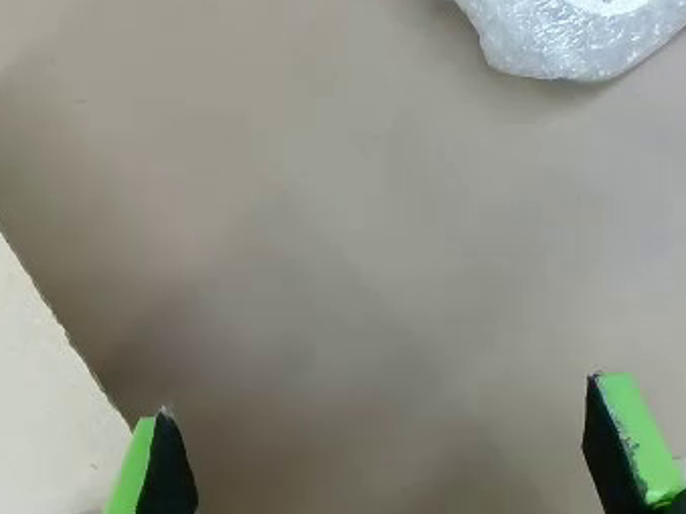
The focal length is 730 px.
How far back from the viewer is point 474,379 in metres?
0.241

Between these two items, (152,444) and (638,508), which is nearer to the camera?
(638,508)

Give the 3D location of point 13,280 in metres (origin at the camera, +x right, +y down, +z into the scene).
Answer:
(-0.074, 0.006, 0.153)

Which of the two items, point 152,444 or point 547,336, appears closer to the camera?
point 152,444

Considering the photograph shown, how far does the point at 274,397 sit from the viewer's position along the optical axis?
25.3cm

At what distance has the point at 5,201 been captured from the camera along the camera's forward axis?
27.7 cm

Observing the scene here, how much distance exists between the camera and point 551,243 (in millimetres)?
238

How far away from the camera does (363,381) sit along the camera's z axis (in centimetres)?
24.8

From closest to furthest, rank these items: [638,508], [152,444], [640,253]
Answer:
[638,508] → [152,444] → [640,253]

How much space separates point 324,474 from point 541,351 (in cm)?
8.6

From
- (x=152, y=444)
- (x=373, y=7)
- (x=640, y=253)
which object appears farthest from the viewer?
(x=373, y=7)

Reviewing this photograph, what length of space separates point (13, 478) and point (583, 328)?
0.585 ft

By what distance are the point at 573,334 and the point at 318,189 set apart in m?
0.100

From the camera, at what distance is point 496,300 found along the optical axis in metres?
0.241

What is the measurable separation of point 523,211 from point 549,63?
0.178 ft

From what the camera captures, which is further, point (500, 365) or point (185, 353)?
point (185, 353)

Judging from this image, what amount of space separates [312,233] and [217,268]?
0.121 feet

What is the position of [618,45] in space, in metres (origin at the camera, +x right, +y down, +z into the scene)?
(0.081, -0.061, 0.199)

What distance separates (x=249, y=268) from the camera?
25.7cm

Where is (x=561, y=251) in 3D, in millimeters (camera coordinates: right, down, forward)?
(73, -1, 238)

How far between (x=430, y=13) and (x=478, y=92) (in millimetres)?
34

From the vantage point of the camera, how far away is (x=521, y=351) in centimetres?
23.9

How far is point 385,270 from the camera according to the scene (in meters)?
0.248
